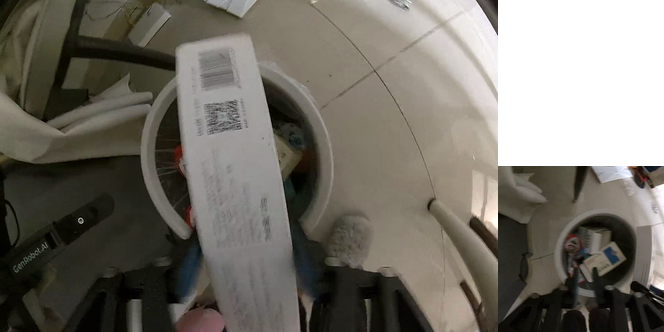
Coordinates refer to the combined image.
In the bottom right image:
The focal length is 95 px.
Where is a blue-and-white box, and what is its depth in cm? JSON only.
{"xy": [603, 259], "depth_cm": 28.5}
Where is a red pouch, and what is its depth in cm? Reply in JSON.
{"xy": [572, 244], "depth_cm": 28.6}
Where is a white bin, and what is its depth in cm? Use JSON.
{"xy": [558, 251], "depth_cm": 21.3}
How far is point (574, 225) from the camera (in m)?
0.208
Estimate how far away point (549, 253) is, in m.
0.460
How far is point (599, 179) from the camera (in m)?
0.415
